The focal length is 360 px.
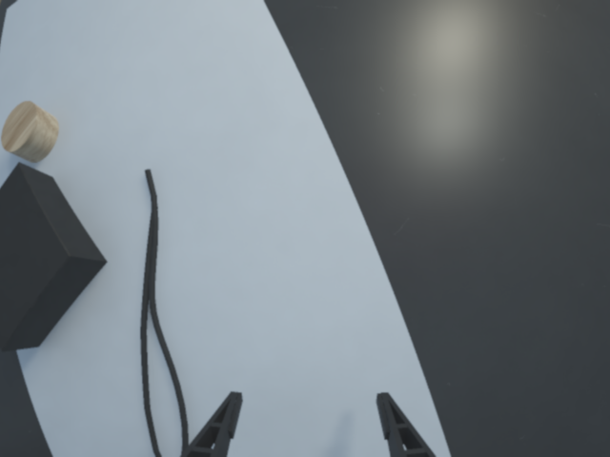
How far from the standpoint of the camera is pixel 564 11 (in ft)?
0.71

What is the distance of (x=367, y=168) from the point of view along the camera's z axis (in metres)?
0.21

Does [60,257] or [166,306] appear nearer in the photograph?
[60,257]

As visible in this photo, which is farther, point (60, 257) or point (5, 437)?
point (5, 437)

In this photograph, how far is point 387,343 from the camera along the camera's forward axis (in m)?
0.19

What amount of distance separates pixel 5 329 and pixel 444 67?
0.33 m

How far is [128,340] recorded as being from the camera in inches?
7.85

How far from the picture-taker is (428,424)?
0.18 meters

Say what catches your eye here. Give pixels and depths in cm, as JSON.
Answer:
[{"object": "box", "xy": [29, 259], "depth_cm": 17.3}, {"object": "cylinder", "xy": [30, 132], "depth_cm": 20.1}]

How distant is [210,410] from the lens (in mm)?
189

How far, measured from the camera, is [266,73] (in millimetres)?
221

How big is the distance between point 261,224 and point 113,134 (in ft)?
0.41

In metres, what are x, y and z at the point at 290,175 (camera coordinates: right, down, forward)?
(-0.008, -0.030, 0.208)

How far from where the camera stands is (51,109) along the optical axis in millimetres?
234

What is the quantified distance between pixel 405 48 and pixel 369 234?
0.13 metres

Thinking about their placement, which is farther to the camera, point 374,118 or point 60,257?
point 374,118

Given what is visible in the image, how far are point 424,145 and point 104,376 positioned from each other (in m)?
0.25

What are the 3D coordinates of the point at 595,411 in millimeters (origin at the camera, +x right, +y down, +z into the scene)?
(195, 122, 167)
